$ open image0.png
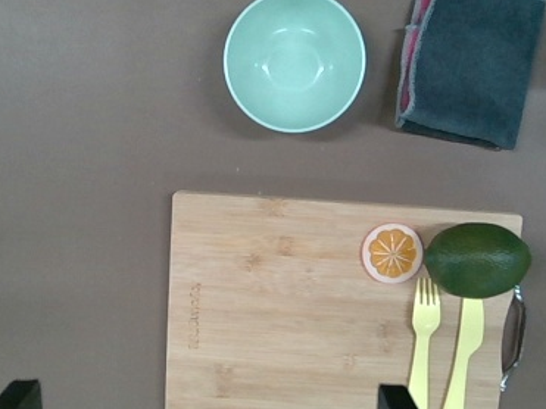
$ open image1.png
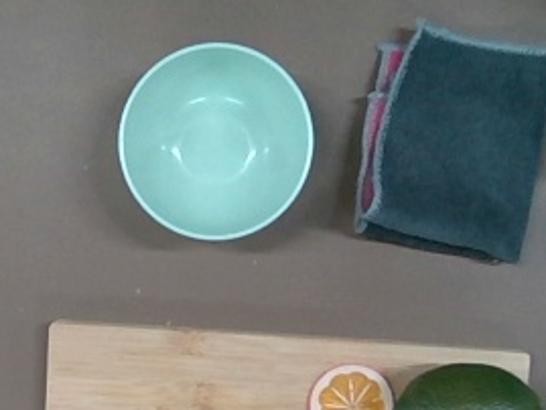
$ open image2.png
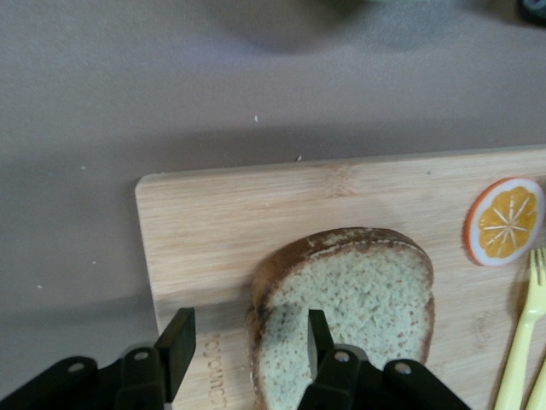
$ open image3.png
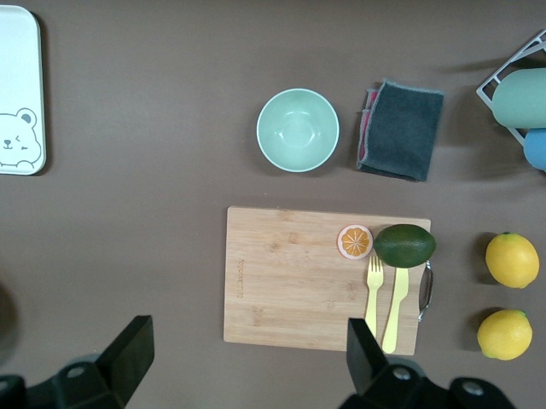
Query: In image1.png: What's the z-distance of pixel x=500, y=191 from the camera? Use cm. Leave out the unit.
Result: 54.3
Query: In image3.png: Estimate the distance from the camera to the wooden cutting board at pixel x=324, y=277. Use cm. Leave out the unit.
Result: 54.6
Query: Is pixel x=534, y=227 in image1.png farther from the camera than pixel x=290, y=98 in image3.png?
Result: yes
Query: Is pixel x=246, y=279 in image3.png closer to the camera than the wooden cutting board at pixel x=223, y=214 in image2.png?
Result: no
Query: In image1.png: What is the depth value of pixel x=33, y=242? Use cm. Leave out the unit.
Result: 53.4
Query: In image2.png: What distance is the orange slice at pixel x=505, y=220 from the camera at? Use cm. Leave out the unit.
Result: 19.9
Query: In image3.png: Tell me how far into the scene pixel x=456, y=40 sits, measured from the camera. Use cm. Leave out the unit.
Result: 50.0
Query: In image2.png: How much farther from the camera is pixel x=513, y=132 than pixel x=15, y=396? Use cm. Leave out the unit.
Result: 11.0
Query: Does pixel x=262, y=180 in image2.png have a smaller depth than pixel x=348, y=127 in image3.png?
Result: yes
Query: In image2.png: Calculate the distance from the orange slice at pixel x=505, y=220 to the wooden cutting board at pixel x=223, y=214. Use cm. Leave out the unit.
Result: 17.0
